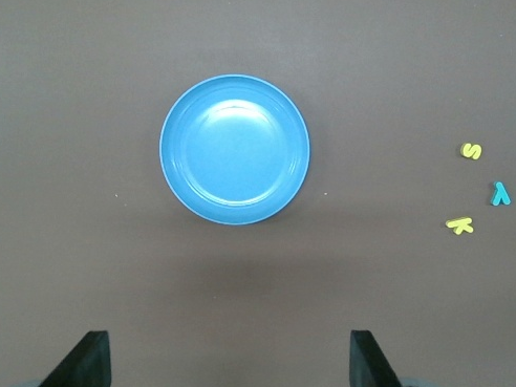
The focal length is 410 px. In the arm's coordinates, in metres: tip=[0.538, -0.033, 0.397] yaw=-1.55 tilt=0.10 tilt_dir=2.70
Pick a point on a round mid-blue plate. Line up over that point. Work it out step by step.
Round mid-blue plate: at (234, 134)
Spot straight below the gripper: (263, 178)
Error right in the picture: about -0.038 m
Error up in the picture: about 0.060 m
Picture right, in the arm's axes = (cos(yaw), sin(yaw)) = (cos(-1.55), sin(-1.55)) = (0.021, -1.000)
Picture up, in the arm's axes = (-sin(yaw), cos(yaw)) = (1.000, 0.021)
Move = error right * picture right + error up * picture up = -0.038 * (0.021, -1.000) + 0.060 * (1.000, 0.021) = (0.059, 0.039) m
Goal = tip + move = (0.538, -0.033) + (0.059, 0.039) = (0.597, 0.006) m
Distance to move = sqrt(0.059^2 + 0.039^2) = 0.071 m
Lined up to begin with (within 0.02 m)? 0.071 >= 0.02, so no
